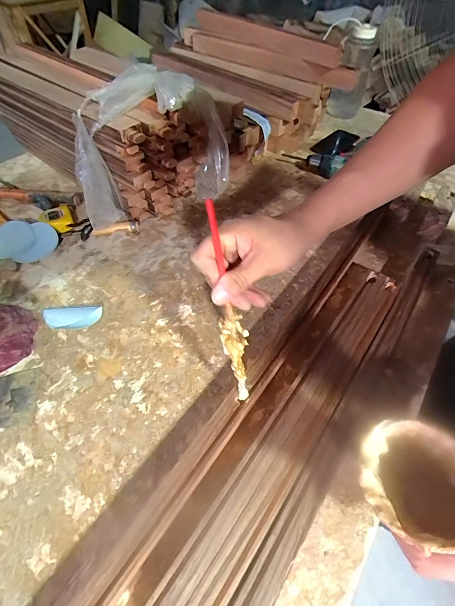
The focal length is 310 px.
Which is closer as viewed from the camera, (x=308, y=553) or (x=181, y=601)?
(x=181, y=601)

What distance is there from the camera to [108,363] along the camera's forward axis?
1.593 ft

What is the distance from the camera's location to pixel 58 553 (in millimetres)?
344

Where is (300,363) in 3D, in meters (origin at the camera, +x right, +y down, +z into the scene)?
(0.112, 0.093, 0.483)

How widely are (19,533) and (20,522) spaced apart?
0.010 meters

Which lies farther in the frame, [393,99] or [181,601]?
[393,99]

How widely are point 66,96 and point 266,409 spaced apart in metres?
0.688

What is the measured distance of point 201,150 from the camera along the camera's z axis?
2.109 feet

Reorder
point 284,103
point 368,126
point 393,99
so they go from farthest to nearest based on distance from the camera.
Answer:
1. point 393,99
2. point 368,126
3. point 284,103

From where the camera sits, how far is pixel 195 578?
298 mm

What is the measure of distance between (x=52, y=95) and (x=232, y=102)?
35.3cm

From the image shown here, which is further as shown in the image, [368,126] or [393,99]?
[393,99]

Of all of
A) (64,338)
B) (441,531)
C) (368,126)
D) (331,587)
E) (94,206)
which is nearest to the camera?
(441,531)

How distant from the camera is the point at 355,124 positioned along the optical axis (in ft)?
3.384

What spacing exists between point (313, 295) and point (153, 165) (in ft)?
1.272

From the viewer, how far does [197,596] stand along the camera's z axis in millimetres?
291

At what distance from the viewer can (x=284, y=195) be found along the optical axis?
74.9cm

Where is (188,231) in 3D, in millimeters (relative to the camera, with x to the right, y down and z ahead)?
(-83, -153, 669)

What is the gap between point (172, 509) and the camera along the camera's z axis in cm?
33.9

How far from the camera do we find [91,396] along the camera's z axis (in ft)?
1.483

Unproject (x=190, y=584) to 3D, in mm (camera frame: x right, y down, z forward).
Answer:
(-35, 267, 296)

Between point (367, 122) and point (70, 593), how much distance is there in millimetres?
1316

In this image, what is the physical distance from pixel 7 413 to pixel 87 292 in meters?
0.227
